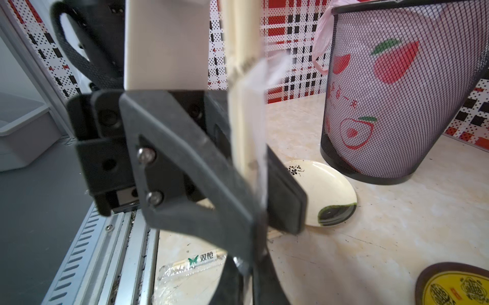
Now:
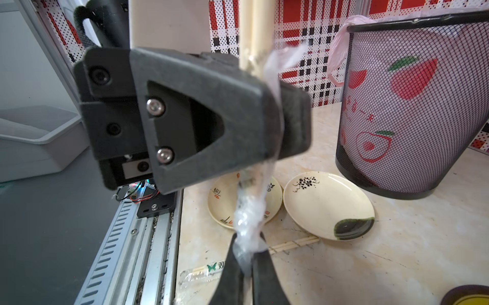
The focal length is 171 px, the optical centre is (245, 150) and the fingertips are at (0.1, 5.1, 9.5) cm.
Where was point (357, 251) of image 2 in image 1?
[340, 236]
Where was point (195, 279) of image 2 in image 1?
[175, 273]
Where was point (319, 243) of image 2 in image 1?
[303, 230]
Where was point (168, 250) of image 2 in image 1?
[147, 246]
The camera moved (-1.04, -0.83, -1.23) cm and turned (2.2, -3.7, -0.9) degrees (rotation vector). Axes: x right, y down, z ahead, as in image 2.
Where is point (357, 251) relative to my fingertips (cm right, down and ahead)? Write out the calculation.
Same point in image 1: (340, 236)
Lens distortion: small
Corrected for the turn = (340, 236) rotated by (-2.2, 3.7, 0.9) degrees = (356, 250)
Disparity in x = 356 - 357 = -1 px, too small to triangulate
Estimated depth: about 25.7 cm
Right of the camera: about 16.8 cm
Down from the camera: about 14.3 cm
From the fingertips = (right, down, depth) - fingertips = (16.8, 14.3, 25.7) - (0.1, 5.1, 9.5) = (16.7, 9.2, 16.2) cm
Between the fingers? no
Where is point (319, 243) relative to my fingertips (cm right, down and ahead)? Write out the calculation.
Same point in image 1: (303, 230)
Lens distortion: small
Corrected for the turn = (303, 230) rotated by (-2.2, 3.7, 0.9) degrees = (315, 241)
Disparity in x = 315 - 319 = -4 px, too small to triangulate
Estimated depth: about 27.1 cm
Right of the camera: about 11.6 cm
Down from the camera: about 13.8 cm
From the fingertips = (right, down, depth) - fingertips = (11.6, 13.8, 27.1) - (0.1, 5.1, 9.5) = (11.5, 8.7, 17.6) cm
Between the fingers? no
